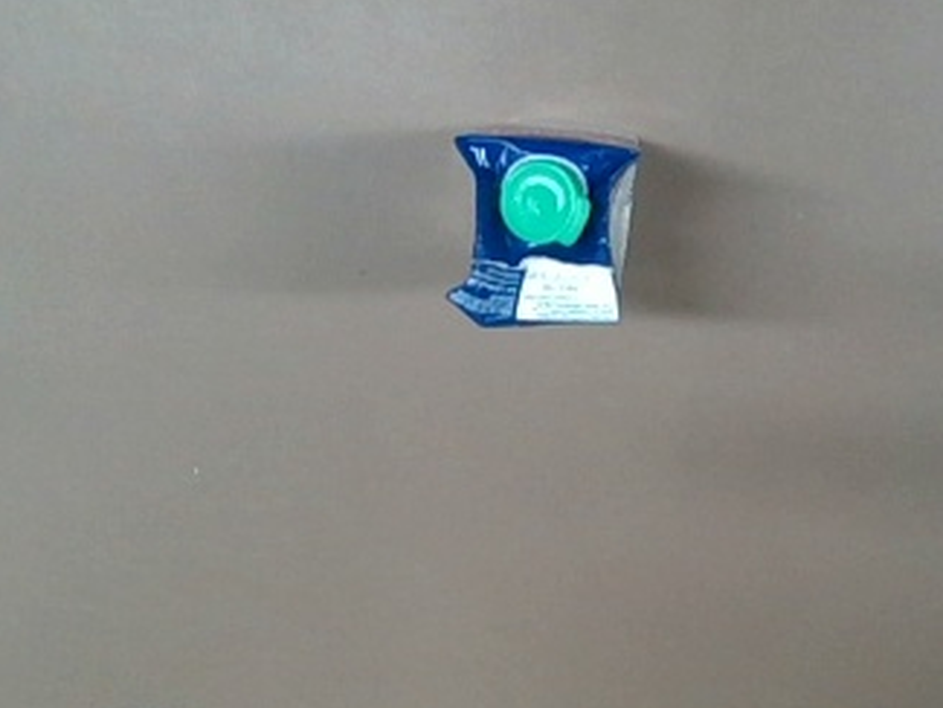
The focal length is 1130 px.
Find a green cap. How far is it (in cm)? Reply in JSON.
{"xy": [541, 190], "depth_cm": 41.7}
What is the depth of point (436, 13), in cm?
59.5
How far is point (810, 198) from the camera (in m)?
0.613
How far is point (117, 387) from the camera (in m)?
0.643
